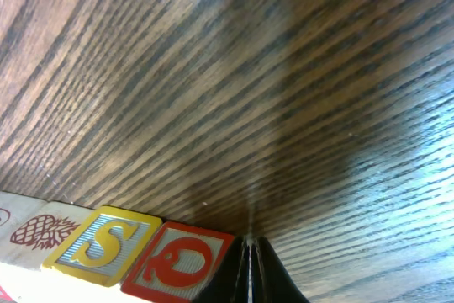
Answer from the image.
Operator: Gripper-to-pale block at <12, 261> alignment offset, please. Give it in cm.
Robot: 8.4 cm left and 0.5 cm down should do it.
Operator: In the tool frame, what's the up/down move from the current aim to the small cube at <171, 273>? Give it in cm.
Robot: You need 0.1 cm down.
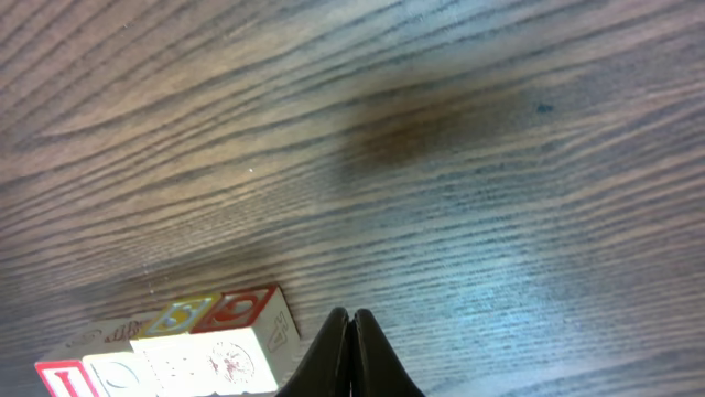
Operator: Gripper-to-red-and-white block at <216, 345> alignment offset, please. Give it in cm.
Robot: 5.1 cm left and 3.8 cm down should do it.
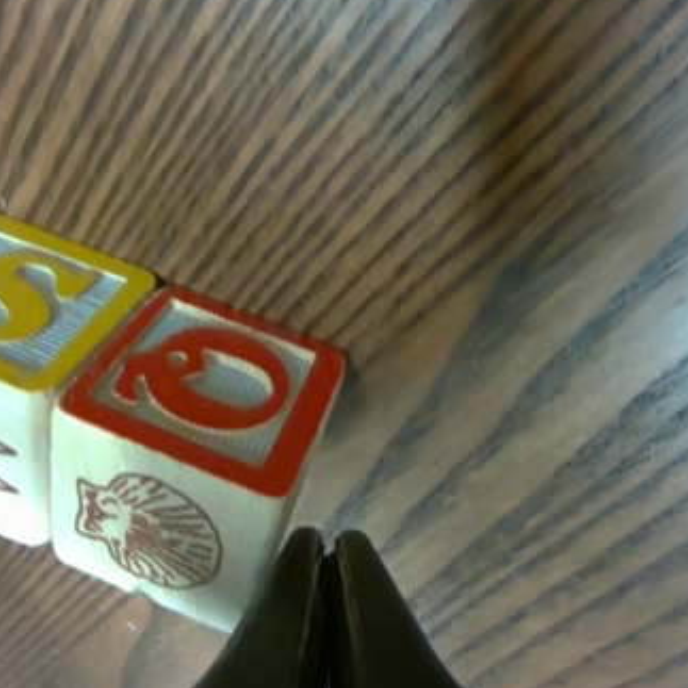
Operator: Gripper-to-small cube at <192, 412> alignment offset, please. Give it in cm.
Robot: 1.6 cm left and 2.5 cm up should do it.
